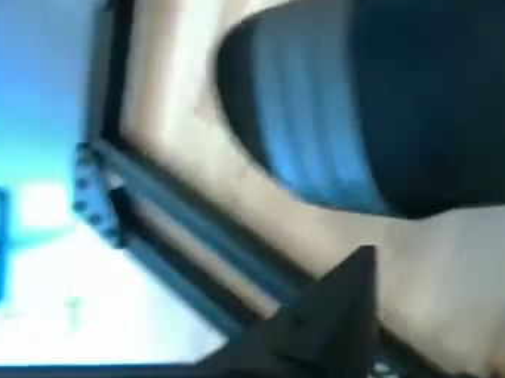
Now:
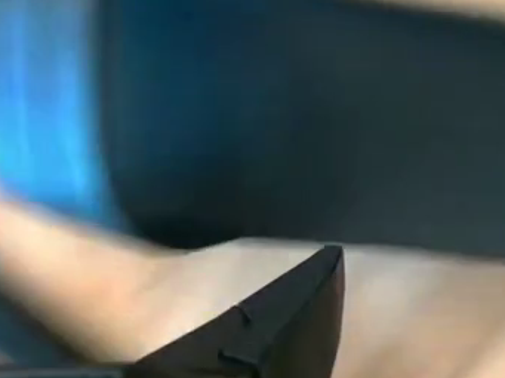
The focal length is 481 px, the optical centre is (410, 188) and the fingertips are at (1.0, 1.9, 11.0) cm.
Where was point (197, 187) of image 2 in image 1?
[426, 167]
